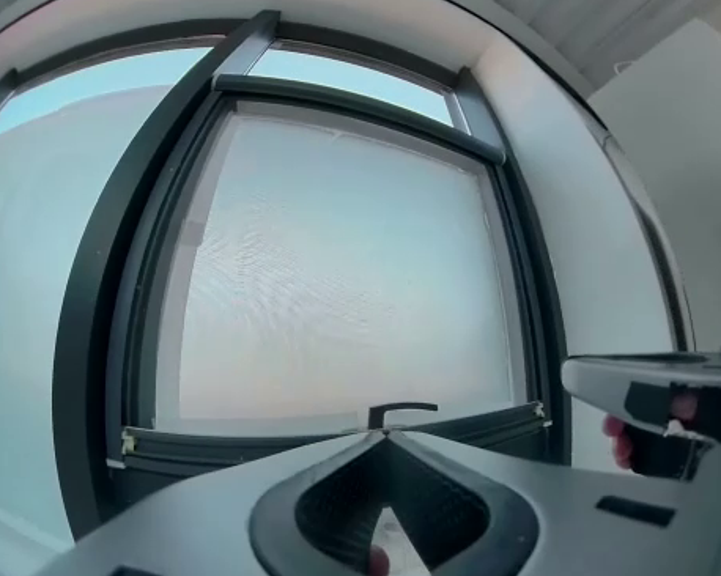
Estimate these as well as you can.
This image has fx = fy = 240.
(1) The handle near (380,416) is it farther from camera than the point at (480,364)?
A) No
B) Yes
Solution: A
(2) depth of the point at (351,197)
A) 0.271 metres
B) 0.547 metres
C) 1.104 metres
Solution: B
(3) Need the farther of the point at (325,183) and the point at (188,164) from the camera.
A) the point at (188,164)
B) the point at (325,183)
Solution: B
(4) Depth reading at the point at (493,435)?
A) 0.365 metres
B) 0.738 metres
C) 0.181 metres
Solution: A
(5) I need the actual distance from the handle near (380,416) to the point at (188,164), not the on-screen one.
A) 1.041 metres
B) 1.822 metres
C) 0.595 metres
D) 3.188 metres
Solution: C
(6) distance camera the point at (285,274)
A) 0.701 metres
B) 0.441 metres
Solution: B
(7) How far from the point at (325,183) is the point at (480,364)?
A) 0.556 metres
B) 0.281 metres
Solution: A
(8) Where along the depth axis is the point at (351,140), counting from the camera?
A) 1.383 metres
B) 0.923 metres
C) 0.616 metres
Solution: C
